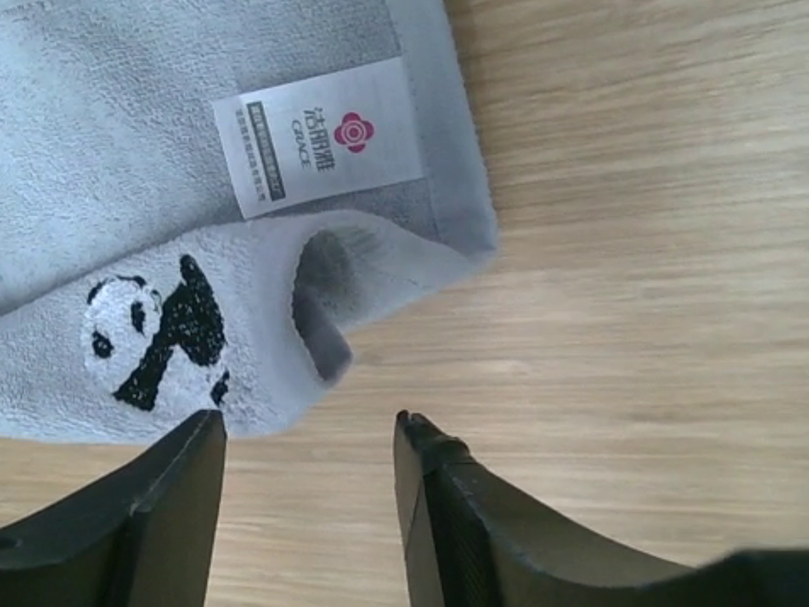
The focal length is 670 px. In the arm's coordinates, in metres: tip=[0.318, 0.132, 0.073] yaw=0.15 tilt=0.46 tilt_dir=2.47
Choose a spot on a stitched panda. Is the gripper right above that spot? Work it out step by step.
Stitched panda: pixel (155, 351)
Spot straight below the gripper: (348, 354)
Error right in the image: about -0.060 m
Error up in the image: about -0.012 m
Image right, in the arm's axes = (cos(yaw), sin(yaw)) = (cos(0.15), sin(0.15)) = (0.989, 0.149)
Image up, in the arm's axes = (-sin(yaw), cos(yaw)) = (-0.149, 0.989)
Move = error right * image right + error up * image up = -0.060 * (0.989, 0.149) + (-0.012) * (-0.149, 0.989) = (-0.058, -0.021) m
Goal = tip + move = (0.318, 0.132) + (-0.058, -0.021) = (0.260, 0.111) m
Length of the move = sqrt((-0.058)^2 + (-0.021)^2) = 0.062 m
Lined up (within 0.02 m)? 0.062 >= 0.02, so no
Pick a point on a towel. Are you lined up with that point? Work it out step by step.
Towel: pixel (102, 194)
Spot straight below the gripper: (348, 354)
Error right in the image: about -0.087 m
Error up in the image: about 0.026 m
Image right, in the arm's axes = (cos(yaw), sin(yaw)) = (cos(0.15), sin(0.15)) = (0.989, 0.149)
Image up, in the arm's axes = (-sin(yaw), cos(yaw)) = (-0.149, 0.989)
Move = error right * image right + error up * image up = -0.087 * (0.989, 0.149) + 0.026 * (-0.149, 0.989) = (-0.090, 0.013) m
Goal = tip + move = (0.318, 0.132) + (-0.090, 0.013) = (0.228, 0.145) m
Length of the move = sqrt((-0.090)^2 + 0.013^2) = 0.091 m
Lined up (within 0.02 m)? 0.091 >= 0.02, so no
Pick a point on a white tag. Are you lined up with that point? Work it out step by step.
White tag: pixel (328, 135)
Spot straight below the gripper: (348, 354)
Error right in the image: about -0.015 m
Error up in the image: about 0.050 m
Image right, in the arm's axes = (cos(yaw), sin(yaw)) = (cos(0.15), sin(0.15)) = (0.989, 0.149)
Image up, in the arm's axes = (-sin(yaw), cos(yaw)) = (-0.149, 0.989)
Move = error right * image right + error up * image up = -0.015 * (0.989, 0.149) + 0.050 * (-0.149, 0.989) = (-0.022, 0.047) m
Goal = tip + move = (0.318, 0.132) + (-0.022, 0.047) = (0.296, 0.179) m
Length of the move = sqrt((-0.022)^2 + 0.047^2) = 0.052 m
Lined up (within 0.02 m)? 0.052 >= 0.02, so no
